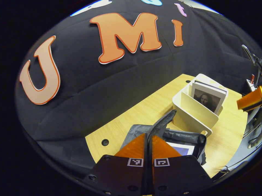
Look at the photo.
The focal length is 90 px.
From the lens, the point at 160,92 is about 686 mm away.
The z-distance from the camera to the point at 128,109 is 631 mm.
Of the point at 88,114 and the point at 156,150, the one farther from the camera is the point at 88,114.
